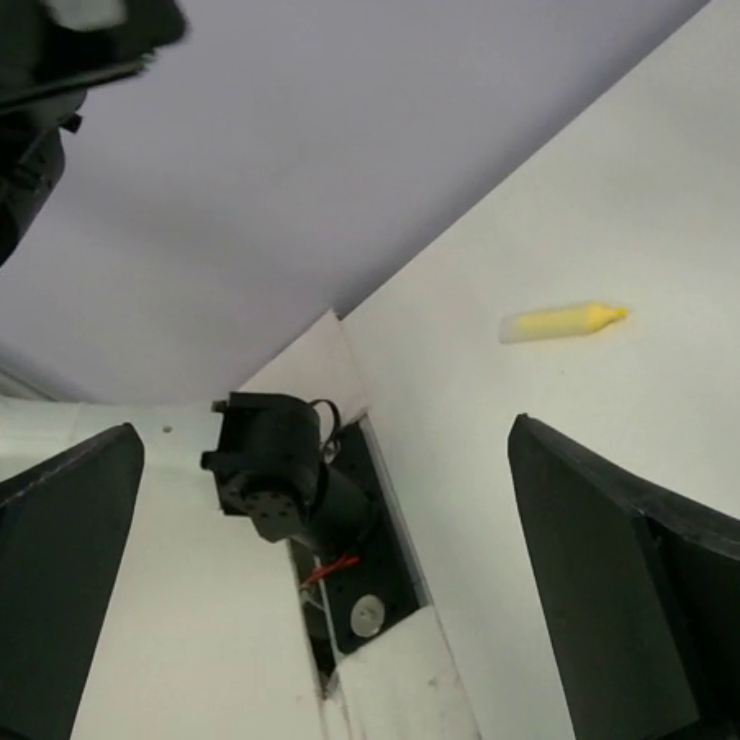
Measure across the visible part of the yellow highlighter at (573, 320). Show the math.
Actual size ≈ 10.3 cm
Endpoints: (500, 330), (627, 313)
Apparent size = √((627 − 500)² + (330 − 313)²) = 128 px
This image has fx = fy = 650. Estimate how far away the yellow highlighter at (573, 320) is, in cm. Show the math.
Depth = focal length × actual size ÷ apparent size = 650 × 10.3 ÷ 128 = 52.3 cm
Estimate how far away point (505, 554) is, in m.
0.42
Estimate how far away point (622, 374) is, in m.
0.44
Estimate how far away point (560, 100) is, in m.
0.66
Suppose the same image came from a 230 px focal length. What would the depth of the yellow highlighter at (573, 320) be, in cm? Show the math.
Depth = focal length × actual size ÷ apparent size = 230 × 10.3 ÷ 128 = 18.5 cm
